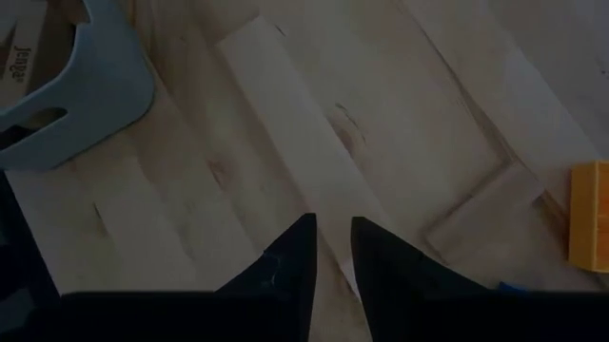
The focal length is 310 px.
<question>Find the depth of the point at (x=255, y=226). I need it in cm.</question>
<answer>Approximately 22.1 centimetres.</answer>
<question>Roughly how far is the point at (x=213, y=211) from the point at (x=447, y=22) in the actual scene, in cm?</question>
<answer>That's roughly 21.7 centimetres.</answer>
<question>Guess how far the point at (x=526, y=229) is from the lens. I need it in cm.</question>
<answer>Looks like 20.0 centimetres.</answer>
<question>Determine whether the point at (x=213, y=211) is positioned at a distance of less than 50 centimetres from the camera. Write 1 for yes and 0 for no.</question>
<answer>1</answer>
